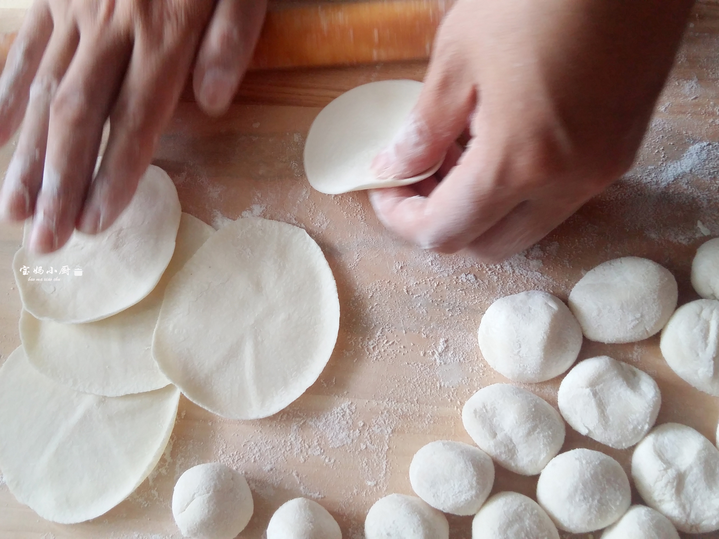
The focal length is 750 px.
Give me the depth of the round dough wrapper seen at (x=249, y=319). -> approx. 310 millimetres
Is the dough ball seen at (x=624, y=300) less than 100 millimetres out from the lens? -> no
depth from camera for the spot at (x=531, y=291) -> approx. 302 millimetres
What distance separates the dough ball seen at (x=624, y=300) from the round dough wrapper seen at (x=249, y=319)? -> approx. 149 millimetres
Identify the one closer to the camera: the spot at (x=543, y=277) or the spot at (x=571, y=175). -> the spot at (x=571, y=175)
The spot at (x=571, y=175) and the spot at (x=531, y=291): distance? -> approx. 65 millimetres
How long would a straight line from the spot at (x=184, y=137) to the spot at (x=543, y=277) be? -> approx. 166 millimetres
